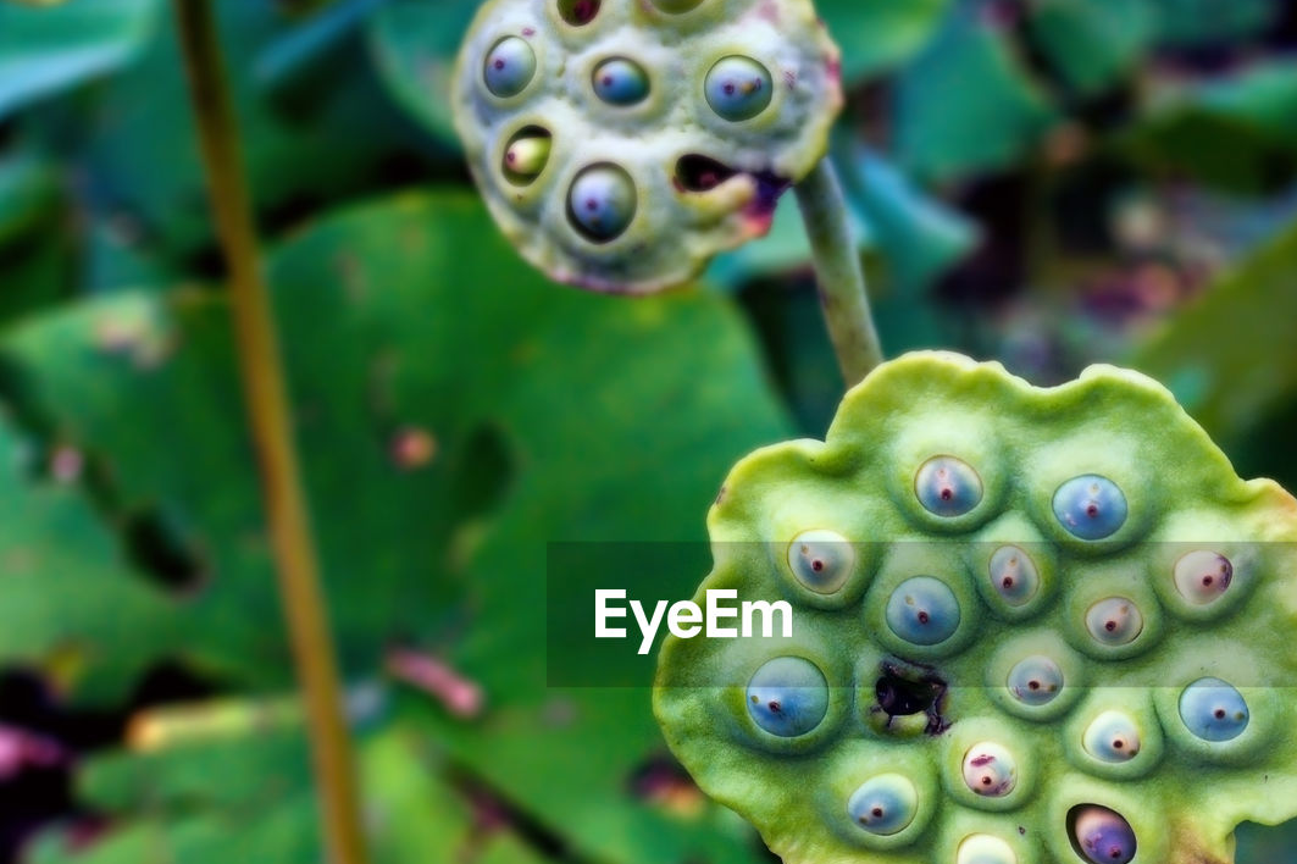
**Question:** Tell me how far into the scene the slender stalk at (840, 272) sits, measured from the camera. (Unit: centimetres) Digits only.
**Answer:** 36.1

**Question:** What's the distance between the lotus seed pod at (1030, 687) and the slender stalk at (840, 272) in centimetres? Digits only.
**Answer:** 7.2

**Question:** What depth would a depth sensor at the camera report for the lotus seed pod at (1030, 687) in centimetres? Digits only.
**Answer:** 34.9

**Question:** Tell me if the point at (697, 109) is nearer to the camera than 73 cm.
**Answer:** yep

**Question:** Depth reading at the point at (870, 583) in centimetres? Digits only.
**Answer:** 34.7

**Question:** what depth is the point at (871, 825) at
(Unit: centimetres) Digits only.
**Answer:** 34.9

